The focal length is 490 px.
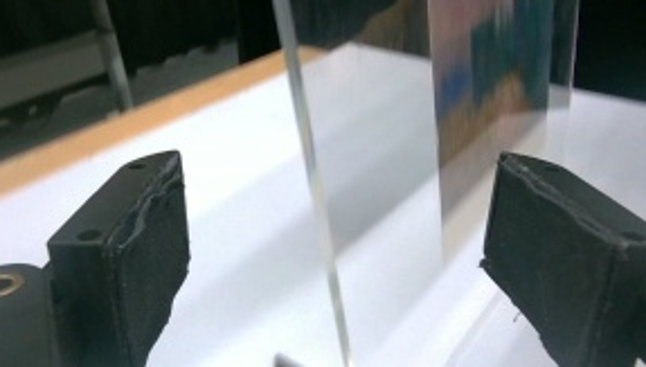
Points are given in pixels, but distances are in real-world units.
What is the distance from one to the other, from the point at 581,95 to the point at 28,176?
0.570 m

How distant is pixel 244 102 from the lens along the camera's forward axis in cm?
54.3

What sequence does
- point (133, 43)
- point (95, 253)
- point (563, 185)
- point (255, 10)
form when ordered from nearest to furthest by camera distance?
1. point (95, 253)
2. point (563, 185)
3. point (255, 10)
4. point (133, 43)

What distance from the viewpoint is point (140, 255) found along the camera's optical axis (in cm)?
8.1

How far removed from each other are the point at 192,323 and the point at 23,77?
169.4 cm

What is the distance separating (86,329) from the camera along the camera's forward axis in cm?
7.4

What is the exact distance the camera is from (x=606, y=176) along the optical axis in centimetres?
40.2

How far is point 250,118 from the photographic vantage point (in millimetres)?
508

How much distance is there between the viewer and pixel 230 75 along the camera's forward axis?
25.94 inches

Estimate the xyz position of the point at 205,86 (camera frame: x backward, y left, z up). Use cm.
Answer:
(-62.8, 15.0, 12.3)

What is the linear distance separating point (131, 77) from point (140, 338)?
8.089ft

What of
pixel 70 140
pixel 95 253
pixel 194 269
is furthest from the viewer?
pixel 70 140

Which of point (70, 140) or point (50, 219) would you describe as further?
point (70, 140)

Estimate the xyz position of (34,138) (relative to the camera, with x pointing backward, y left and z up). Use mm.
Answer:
(-1875, 1125, 175)

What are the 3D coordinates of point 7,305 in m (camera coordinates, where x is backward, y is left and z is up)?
(-0.066, 0.044, -0.017)

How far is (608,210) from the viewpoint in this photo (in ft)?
0.279

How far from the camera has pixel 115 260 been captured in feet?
0.239

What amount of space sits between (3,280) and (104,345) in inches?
0.73

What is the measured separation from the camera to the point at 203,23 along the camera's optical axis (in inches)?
99.92

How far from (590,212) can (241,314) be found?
22.9cm

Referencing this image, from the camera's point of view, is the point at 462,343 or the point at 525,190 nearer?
the point at 525,190

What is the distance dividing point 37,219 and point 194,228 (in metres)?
0.124

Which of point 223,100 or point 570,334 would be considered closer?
point 570,334
